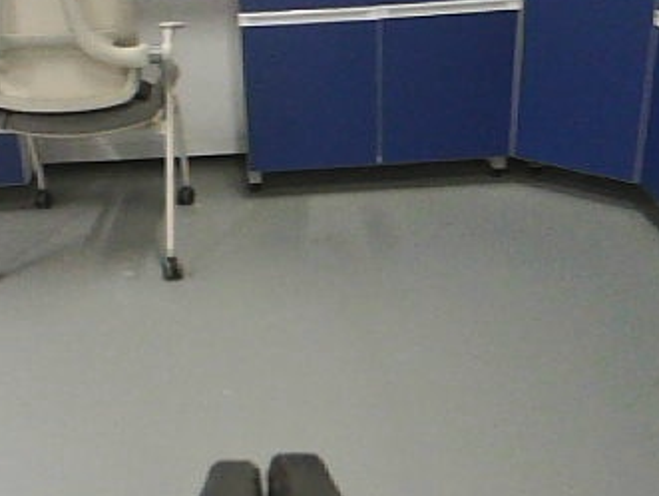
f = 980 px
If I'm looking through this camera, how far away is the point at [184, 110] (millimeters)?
3120 millimeters

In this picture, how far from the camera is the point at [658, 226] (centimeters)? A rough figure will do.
260 centimeters

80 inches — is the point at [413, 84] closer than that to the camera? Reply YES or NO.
NO

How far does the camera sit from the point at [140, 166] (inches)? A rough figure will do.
125 inches

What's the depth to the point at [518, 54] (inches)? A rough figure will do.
111 inches

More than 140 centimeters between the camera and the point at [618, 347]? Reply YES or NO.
YES

